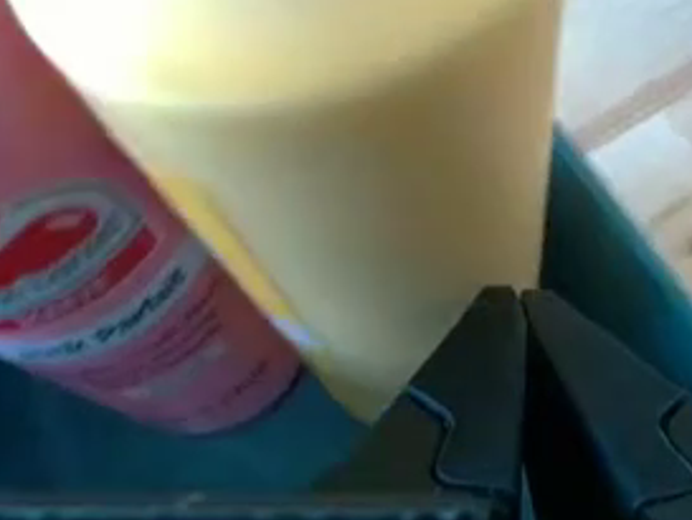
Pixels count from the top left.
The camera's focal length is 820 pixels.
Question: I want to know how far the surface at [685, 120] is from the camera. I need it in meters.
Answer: approximately 0.197 m

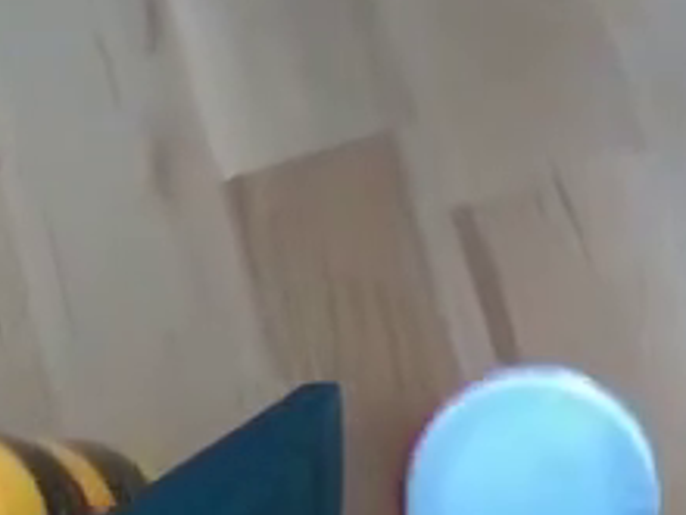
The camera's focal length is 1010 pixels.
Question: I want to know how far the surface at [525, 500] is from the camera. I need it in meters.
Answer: approximately 0.107 m

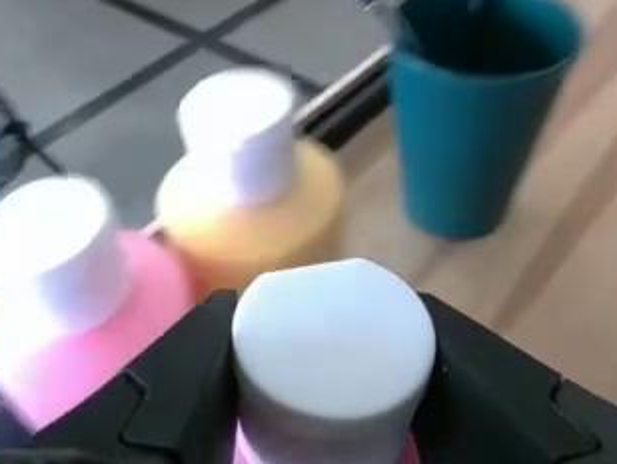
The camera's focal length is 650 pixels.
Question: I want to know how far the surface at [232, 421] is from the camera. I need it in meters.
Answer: approximately 0.090 m

